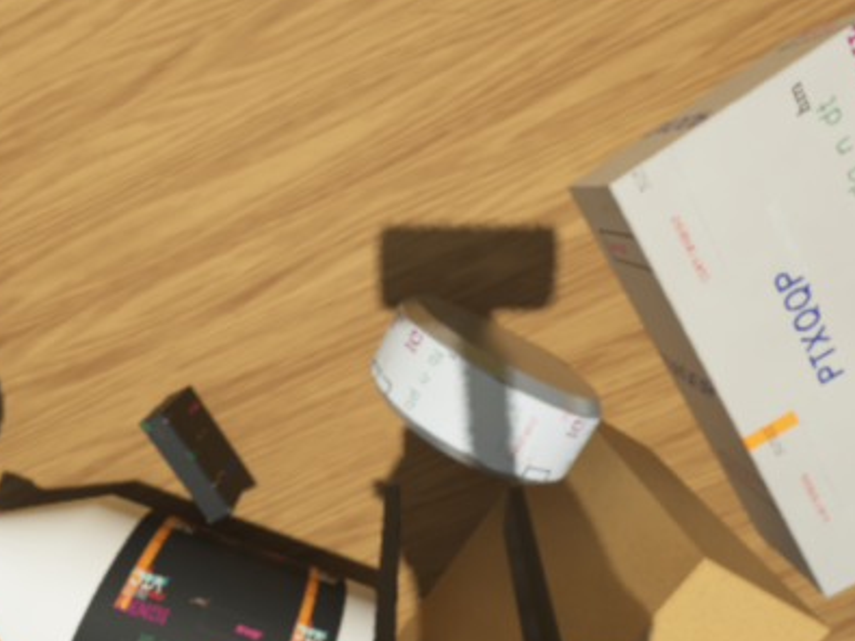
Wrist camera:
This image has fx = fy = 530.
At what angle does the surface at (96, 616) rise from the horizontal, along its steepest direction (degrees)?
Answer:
28°
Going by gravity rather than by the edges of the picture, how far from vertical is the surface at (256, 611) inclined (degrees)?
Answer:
31°
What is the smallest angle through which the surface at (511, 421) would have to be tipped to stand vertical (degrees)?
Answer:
90°
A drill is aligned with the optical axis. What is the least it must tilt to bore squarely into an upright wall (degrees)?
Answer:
76°
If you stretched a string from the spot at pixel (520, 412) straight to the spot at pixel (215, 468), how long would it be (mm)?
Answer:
141 mm
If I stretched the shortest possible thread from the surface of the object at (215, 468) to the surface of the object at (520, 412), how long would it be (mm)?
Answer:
85 mm
